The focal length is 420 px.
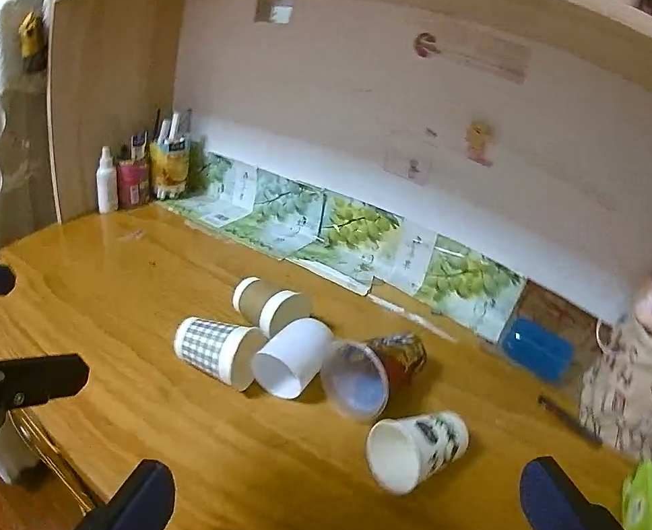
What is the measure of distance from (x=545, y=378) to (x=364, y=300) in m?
0.295

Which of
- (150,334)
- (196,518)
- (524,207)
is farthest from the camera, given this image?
(524,207)

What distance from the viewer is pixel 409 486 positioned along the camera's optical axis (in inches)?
12.97

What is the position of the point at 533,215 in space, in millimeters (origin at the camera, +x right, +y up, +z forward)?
(292, 80, 541)

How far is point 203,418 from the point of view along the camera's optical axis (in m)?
0.399

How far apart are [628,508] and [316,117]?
0.724m

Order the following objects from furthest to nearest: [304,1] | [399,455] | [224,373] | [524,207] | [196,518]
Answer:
[304,1], [524,207], [224,373], [399,455], [196,518]

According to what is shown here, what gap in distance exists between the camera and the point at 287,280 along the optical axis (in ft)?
2.092

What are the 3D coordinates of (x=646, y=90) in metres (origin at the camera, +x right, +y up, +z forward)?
(0.400, 0.252, 0.388)

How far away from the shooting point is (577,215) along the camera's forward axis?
1.651 ft

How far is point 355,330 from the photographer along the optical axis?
559mm

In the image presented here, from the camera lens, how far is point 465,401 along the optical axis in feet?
1.561

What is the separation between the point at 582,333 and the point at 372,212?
0.387 m

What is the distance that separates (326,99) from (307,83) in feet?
0.152

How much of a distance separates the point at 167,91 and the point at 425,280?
2.161ft

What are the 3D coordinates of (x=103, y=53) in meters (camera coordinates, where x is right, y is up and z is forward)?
(-0.412, 0.415, 0.628)

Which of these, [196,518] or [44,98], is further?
[44,98]

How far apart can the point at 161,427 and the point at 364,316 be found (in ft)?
1.054

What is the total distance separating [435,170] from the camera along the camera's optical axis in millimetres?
601

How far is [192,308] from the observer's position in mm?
546

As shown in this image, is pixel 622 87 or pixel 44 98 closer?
pixel 622 87

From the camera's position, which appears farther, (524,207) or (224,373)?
(524,207)

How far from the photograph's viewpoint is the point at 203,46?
736 millimetres
